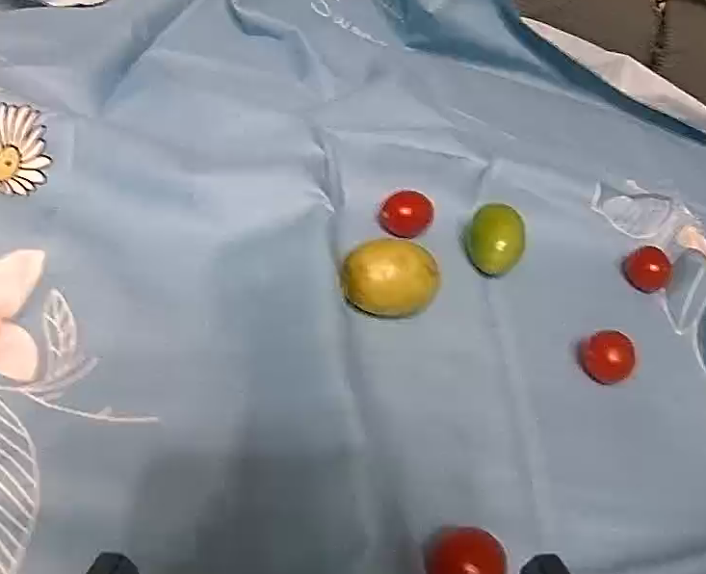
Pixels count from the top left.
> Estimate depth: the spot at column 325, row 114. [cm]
36.4 cm
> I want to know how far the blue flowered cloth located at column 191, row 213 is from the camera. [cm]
27.0 cm
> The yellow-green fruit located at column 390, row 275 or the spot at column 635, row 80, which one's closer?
The yellow-green fruit located at column 390, row 275
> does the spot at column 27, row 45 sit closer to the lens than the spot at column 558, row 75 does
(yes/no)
Yes
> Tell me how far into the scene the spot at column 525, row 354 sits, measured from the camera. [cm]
28.3 cm
